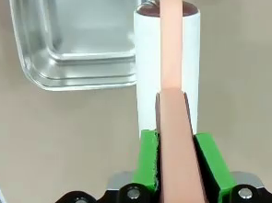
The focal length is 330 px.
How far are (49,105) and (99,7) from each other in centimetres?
13.8

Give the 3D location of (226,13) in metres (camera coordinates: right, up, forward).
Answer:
(0.095, 0.094, 0.339)

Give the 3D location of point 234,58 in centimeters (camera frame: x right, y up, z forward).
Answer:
(11.1, 4.8, 36.4)

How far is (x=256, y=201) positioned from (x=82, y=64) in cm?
27.8

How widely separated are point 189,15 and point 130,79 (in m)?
0.128

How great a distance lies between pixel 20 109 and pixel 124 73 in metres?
0.157

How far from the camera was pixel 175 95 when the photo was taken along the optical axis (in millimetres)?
185

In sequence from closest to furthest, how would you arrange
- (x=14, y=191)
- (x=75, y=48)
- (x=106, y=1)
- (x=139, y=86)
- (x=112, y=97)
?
(x=139, y=86), (x=106, y=1), (x=75, y=48), (x=112, y=97), (x=14, y=191)

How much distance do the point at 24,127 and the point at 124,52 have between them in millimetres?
169

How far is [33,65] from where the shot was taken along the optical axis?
0.325 metres

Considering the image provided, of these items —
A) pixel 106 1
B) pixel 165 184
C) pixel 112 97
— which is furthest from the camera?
pixel 112 97

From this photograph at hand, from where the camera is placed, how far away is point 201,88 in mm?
384

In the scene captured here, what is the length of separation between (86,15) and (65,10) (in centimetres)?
2.4

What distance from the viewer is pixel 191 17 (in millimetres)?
203

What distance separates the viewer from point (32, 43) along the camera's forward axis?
33.0 cm

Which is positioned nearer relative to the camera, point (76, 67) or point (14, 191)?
point (76, 67)

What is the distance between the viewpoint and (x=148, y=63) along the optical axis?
21.4 centimetres

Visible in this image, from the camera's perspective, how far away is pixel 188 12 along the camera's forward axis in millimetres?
207

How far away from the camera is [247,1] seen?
331 mm

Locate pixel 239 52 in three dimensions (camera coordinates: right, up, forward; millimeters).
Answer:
(115, 55, 361)

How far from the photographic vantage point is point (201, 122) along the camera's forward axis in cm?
40.8

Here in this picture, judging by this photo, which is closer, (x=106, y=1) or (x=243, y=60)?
(x=106, y=1)
